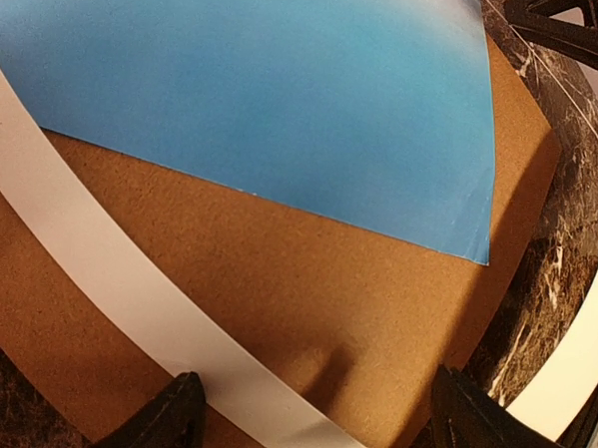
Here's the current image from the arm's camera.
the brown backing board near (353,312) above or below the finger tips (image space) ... above
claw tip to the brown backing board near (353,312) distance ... 3.6cm
